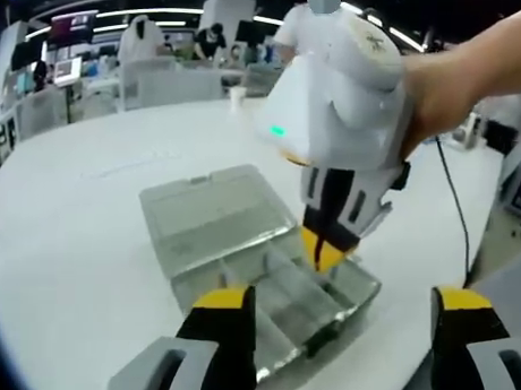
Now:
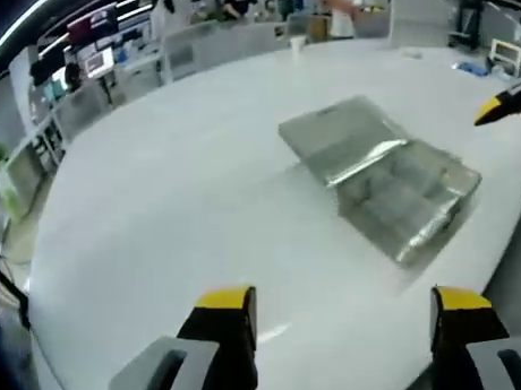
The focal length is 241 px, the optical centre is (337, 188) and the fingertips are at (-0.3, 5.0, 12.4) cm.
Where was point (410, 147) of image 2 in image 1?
[296, 235]
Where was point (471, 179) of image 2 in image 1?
[368, 286]
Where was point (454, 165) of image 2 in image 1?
[349, 267]
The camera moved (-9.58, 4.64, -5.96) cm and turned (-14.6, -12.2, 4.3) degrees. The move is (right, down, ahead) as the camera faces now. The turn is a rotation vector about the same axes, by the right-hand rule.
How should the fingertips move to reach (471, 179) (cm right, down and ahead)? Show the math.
Same point in image 1: (368, 286)
Lens distortion: too large to triangulate
Estimated depth ≈ 28.7 cm
Right of the camera ≈ 17.9 cm
Down from the camera ≈ -1.2 cm
From the fingertips = (right, down, depth) − fingertips = (17.9, -1.2, 28.7) − (-0.3, 5.0, 12.4) = (18.2, -6.2, 16.3) cm
Between the fingers? no
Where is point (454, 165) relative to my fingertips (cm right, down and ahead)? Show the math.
Same point in image 1: (349, 267)
Lens distortion: too large to triangulate
Estimated depth ≈ 30.5 cm
Right of the camera ≈ 16.2 cm
Down from the camera ≈ -3.1 cm
From the fingertips = (right, down, depth) − fingertips = (16.2, -3.1, 30.5) − (-0.3, 5.0, 12.4) = (16.5, -8.1, 18.1) cm
Between the fingers? no
